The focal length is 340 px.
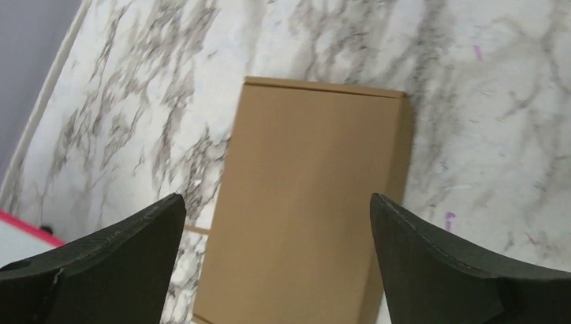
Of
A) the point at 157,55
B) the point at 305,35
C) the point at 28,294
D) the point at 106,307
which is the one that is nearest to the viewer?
the point at 28,294

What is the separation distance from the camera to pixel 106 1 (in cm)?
44.5

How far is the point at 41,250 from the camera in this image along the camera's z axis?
297 mm

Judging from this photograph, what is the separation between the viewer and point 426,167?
23.6 cm

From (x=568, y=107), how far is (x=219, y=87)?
0.273 meters

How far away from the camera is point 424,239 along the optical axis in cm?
9.1

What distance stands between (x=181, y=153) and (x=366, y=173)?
0.667ft

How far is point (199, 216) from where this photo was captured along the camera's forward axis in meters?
0.325

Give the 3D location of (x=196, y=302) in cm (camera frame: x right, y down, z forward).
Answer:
(-7.1, 11.2, 27.6)

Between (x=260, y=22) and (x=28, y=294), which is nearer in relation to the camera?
(x=28, y=294)

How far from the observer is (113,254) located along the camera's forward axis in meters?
0.090

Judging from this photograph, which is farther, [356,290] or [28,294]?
[356,290]

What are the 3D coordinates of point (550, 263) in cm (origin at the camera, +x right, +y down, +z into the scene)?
(15.7, 6.0, 19.7)

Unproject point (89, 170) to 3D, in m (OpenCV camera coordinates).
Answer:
(-0.237, 0.010, 0.416)

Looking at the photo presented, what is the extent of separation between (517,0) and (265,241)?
0.780 feet

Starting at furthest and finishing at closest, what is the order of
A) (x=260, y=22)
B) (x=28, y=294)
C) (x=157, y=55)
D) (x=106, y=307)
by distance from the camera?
(x=157, y=55) → (x=260, y=22) → (x=106, y=307) → (x=28, y=294)

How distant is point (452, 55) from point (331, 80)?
9.0cm

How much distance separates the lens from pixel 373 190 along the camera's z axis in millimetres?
217

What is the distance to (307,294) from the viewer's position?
230 mm

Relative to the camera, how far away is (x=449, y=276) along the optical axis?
0.075 m

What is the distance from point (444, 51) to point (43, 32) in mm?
512

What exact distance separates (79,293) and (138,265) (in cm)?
2.9

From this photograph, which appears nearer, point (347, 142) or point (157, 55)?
point (347, 142)
